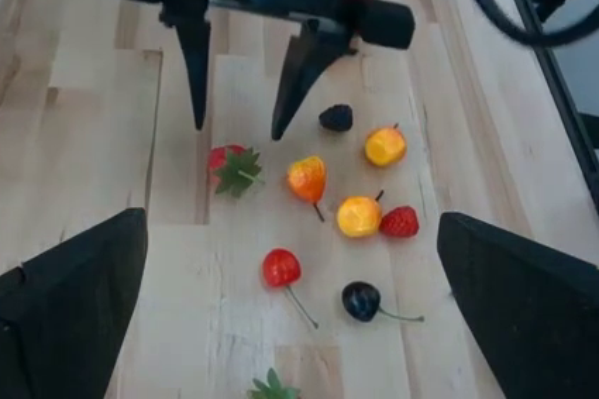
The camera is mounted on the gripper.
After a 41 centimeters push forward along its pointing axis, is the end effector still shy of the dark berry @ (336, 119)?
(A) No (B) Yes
A
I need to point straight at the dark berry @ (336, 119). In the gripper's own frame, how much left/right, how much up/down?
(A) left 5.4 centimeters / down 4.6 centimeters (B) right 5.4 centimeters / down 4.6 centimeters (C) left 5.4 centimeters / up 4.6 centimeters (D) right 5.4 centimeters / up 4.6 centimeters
B
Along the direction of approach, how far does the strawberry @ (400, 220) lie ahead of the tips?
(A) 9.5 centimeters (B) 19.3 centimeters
B
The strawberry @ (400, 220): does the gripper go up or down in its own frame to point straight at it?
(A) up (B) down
B
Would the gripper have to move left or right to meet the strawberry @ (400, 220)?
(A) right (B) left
A
